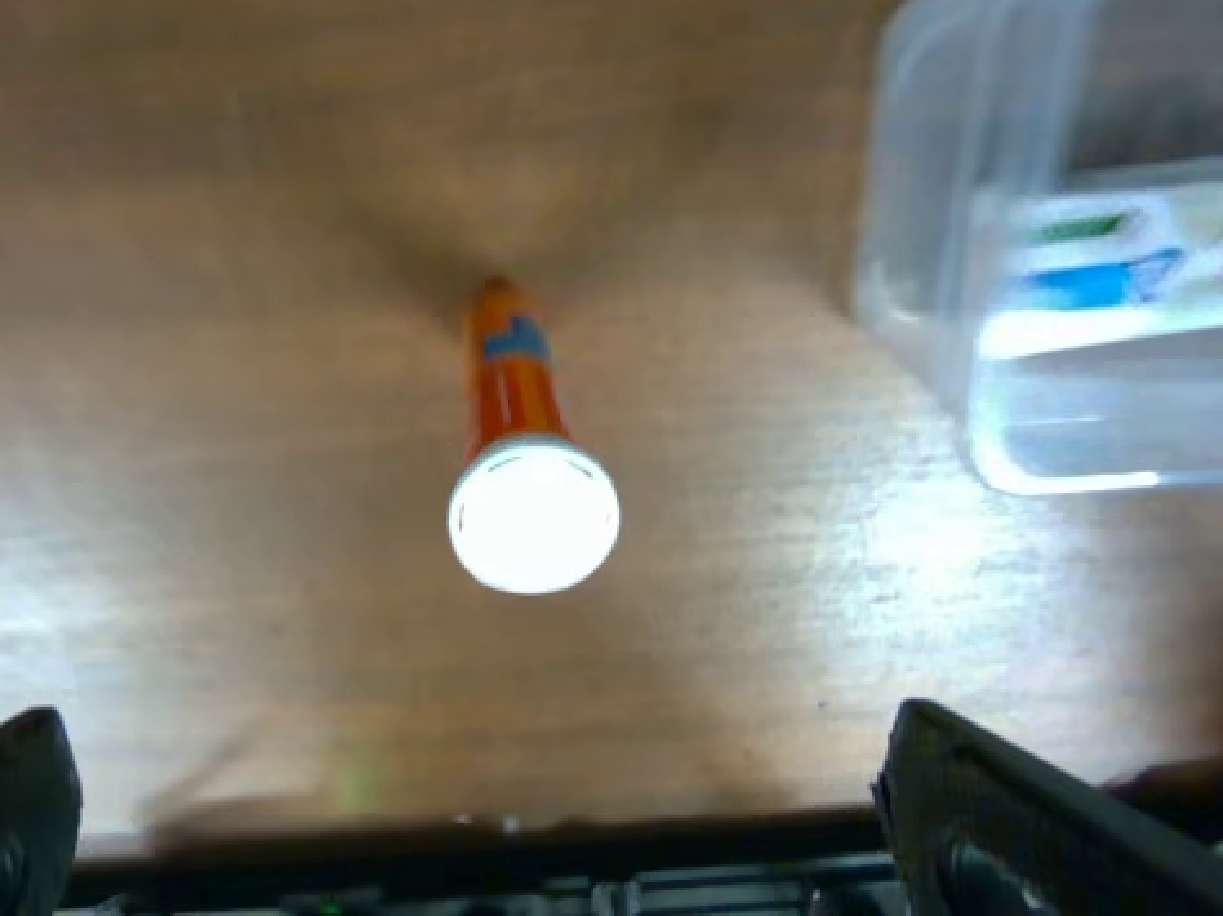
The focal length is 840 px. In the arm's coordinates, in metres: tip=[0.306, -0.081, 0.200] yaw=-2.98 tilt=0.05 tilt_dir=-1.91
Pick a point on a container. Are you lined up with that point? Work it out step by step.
Container: at (1084, 248)
Where the gripper would land: (475, 463)
Gap right in the image ≈ 0.188 m
Gap up in the image ≈ 0.026 m
Image right, in the arm's axes = (cos(yaw), sin(yaw)) = (cos(-2.98), sin(-2.98)) = (-0.987, -0.161)
Image up, in the arm's axes = (-sin(yaw), cos(yaw)) = (0.161, -0.987)
Move = gap right × image right + gap up × image up = 0.188 × (-0.987, -0.161) + 0.026 × (0.161, -0.987) = (-0.181, -0.056) m
Target = tip + move = (0.306, -0.081) + (-0.181, -0.056) = (0.125, -0.137) m
Length of the move = √((-0.181)² + (-0.056)²) = 0.189 m
Lined up (within 0.02 m)? 0.189 ≥ 0.02, so no
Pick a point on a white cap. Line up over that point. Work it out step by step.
White cap: at (532, 499)
Where the gripper would land: (475, 463)
Gap right in the image ≈ 0.012 m
Gap up in the image ≈ -0.008 m
Image right, in the arm's axes = (cos(yaw), sin(yaw)) = (cos(-2.98), sin(-2.98)) = (-0.987, -0.161)
Image up, in the arm's axes = (-sin(yaw), cos(yaw)) = (0.161, -0.987)
Move = gap right × image right + gap up × image up = 0.012 × (-0.987, -0.161) + (-0.008) × (0.161, -0.987) = (-0.013, 0.006) m
Target = tip + move = (0.306, -0.081) + (-0.013, 0.006) = (0.293, -0.075) m
Length of the move = √((-0.013)² + 0.006²) = 0.014 m
Already lined up (within 0.02 m)? 0.014 < 0.02, so yes
